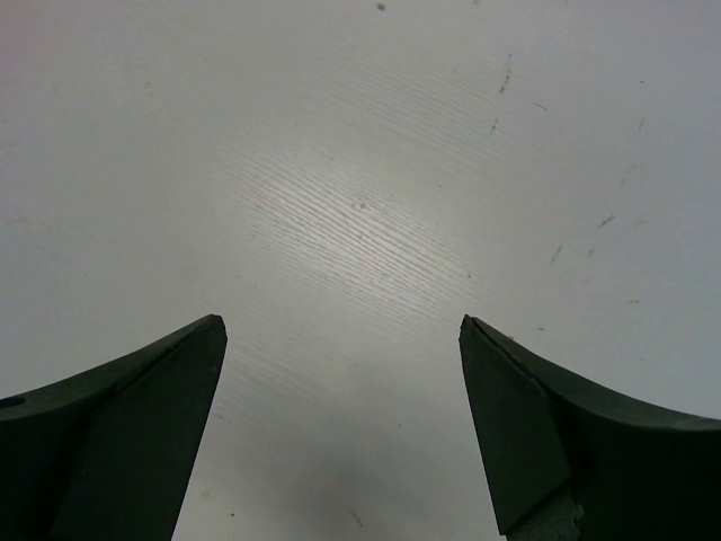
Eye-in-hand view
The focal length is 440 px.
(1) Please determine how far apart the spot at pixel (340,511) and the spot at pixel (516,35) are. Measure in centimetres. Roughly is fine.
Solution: 37 centimetres
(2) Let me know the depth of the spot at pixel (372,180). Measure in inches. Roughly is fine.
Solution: 13 inches
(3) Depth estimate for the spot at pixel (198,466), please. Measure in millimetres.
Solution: 300 millimetres
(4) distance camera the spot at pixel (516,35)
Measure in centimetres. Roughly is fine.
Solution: 33 centimetres
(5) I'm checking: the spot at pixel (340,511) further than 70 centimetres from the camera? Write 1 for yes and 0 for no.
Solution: 0
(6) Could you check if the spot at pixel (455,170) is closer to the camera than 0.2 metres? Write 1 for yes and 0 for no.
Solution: 0
